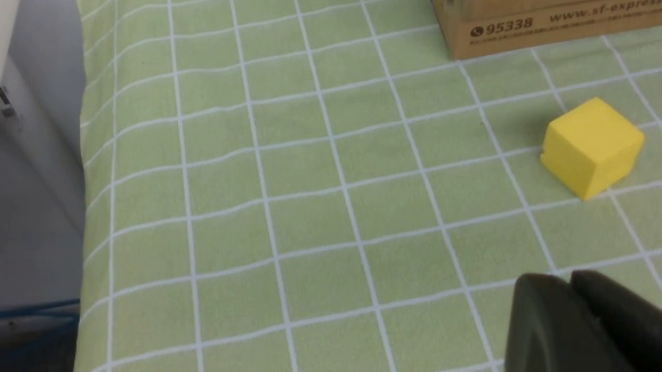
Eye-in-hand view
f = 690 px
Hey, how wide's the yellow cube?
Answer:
Approximately 2.0in
